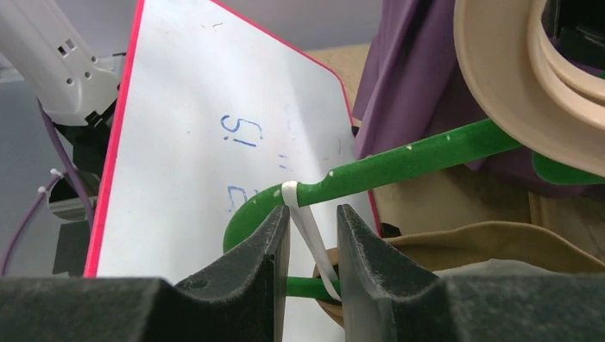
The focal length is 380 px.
closer to camera (point (413, 70) vs point (2, 169)): point (413, 70)
closer to camera (point (357, 140) vs point (238, 249)): point (238, 249)
closer to camera (point (278, 212) vs point (343, 114)): point (278, 212)
measured distance point (238, 249) to point (2, 169): 581 millimetres
sensor-to-point (279, 222) distance: 121 millimetres
